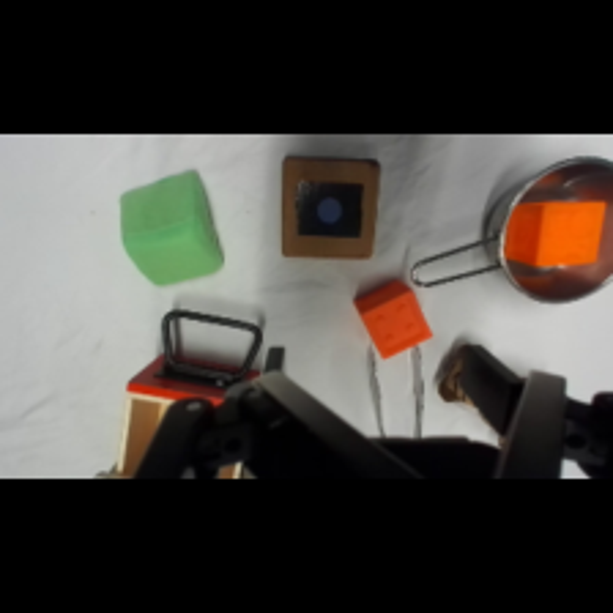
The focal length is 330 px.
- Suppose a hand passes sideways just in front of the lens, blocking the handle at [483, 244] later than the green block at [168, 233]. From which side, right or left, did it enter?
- left
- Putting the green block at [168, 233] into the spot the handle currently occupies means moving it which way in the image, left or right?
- right
